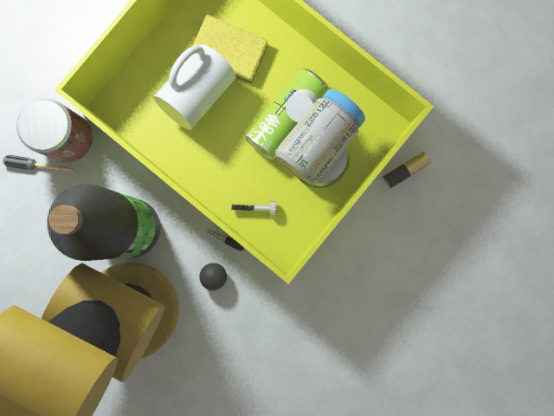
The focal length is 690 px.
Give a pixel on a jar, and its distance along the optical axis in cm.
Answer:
[320, 136], 87.5 cm

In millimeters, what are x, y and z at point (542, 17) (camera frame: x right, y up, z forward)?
(397, 284, 1026)

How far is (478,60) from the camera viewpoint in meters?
1.02

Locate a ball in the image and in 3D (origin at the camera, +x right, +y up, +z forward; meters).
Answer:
[213,276], at (-0.090, -0.097, 0.969)

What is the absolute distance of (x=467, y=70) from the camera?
3.356ft

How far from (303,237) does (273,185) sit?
3.49 inches

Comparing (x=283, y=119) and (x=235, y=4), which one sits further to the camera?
(x=235, y=4)

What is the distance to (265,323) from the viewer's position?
1.00 meters

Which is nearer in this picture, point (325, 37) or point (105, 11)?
point (325, 37)

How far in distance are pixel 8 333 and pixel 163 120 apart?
0.46m

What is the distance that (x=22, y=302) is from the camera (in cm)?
100.9

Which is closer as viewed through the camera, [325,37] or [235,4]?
[325,37]

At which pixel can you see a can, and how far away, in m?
[279,117], 0.965 m

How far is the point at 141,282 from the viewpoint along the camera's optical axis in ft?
3.20

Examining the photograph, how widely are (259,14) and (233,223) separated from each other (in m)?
0.32

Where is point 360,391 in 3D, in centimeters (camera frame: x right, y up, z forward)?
(12.1, -26.6, 99.8)

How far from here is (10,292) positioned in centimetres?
101.0

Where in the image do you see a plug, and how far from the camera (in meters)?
(227, 240), 1.000 meters

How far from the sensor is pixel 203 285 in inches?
38.53

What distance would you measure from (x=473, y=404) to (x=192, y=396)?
40.8 cm

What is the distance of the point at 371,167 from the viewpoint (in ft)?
3.32
